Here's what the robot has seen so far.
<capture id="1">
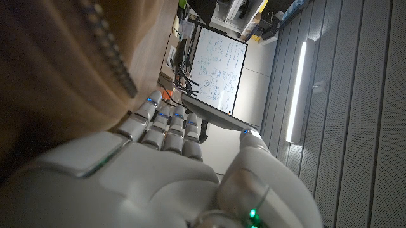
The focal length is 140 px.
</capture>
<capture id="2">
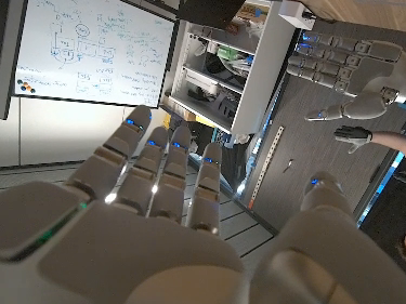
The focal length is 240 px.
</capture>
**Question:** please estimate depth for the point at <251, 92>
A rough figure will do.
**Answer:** 2.0 m.

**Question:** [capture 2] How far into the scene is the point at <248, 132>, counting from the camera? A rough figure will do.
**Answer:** The point at <248, 132> sits about 2.3 m away.

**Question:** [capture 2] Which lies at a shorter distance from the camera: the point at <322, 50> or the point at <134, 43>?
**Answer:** It looks like the point at <322, 50> is nearer.

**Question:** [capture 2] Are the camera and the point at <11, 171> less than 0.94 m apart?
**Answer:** No.

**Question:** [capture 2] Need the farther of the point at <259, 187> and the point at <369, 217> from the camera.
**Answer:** The point at <259, 187>.

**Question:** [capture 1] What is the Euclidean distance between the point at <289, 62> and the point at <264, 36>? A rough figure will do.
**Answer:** I get 0.6 m.

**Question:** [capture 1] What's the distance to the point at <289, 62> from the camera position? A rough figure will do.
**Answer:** About 2.1 m.

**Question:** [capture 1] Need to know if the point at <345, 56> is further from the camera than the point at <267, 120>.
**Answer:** No.

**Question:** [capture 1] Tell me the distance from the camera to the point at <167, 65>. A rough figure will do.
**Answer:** 0.6 m or so.

